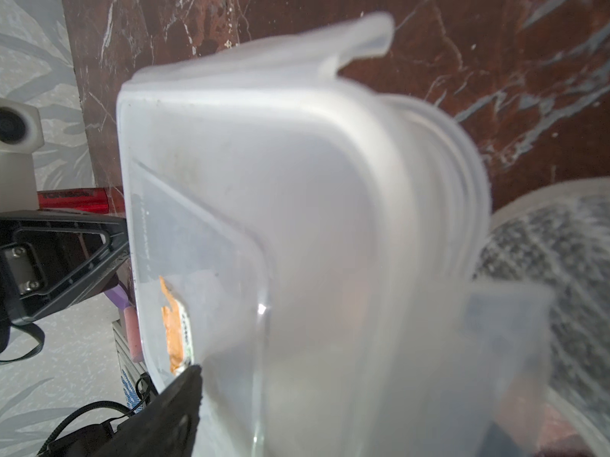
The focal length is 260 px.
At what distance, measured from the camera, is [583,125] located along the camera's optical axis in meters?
0.083

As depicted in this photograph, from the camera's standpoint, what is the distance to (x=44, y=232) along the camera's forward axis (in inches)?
6.56

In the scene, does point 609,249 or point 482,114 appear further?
point 482,114

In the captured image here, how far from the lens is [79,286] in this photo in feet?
0.557

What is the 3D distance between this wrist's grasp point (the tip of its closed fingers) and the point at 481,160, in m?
0.104

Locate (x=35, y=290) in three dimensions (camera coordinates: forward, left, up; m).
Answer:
(0.164, 0.169, -0.036)

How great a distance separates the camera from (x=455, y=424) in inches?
2.87

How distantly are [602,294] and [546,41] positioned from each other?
0.081 m

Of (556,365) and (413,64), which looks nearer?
(556,365)

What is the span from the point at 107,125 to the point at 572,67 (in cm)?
53.5

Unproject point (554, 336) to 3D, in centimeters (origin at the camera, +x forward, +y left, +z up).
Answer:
(9.1, -9.0, -3.6)

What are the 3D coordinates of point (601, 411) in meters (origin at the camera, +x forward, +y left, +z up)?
(0.085, -0.102, -0.058)

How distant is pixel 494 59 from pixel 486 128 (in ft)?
0.075

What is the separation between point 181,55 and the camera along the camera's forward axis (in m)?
0.237

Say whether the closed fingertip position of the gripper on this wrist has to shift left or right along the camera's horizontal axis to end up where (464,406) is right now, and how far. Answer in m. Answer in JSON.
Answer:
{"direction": "right", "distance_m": 0.042}

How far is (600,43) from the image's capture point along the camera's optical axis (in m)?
0.078

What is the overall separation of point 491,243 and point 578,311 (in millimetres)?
32

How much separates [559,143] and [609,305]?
52 mm

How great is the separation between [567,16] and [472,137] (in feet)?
0.132

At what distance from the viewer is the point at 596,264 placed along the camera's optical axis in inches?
3.19

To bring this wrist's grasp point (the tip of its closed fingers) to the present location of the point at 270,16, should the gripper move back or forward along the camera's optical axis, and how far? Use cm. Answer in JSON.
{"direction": "forward", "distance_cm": 6.7}

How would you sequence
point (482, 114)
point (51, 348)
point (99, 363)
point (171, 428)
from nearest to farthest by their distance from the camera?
point (171, 428) → point (482, 114) → point (51, 348) → point (99, 363)

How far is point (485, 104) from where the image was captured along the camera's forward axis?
0.325 ft

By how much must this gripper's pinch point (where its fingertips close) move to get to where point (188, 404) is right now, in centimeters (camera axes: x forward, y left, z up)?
(-1.0, 4.1, -0.3)

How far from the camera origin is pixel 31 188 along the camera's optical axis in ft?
0.638

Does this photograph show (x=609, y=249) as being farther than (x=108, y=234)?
No

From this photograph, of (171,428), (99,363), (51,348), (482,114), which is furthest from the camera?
(99,363)
